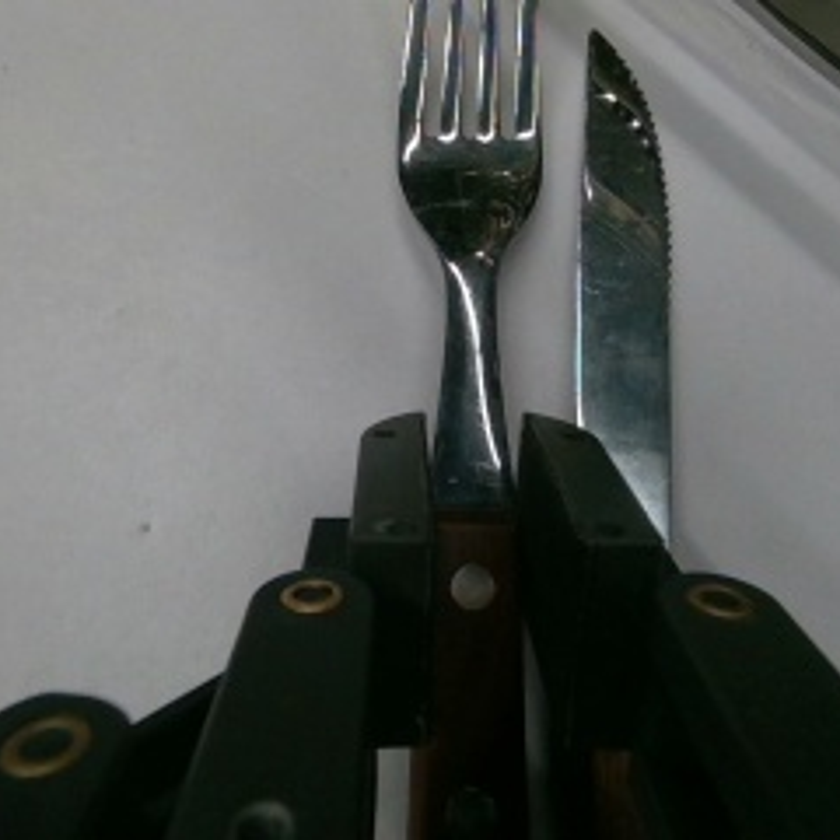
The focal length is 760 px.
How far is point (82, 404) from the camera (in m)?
0.115
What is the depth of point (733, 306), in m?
0.122
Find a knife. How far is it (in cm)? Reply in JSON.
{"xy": [624, 201], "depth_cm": 12.7}
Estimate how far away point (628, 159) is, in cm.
13.0
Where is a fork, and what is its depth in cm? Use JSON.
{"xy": [470, 155], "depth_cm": 12.3}
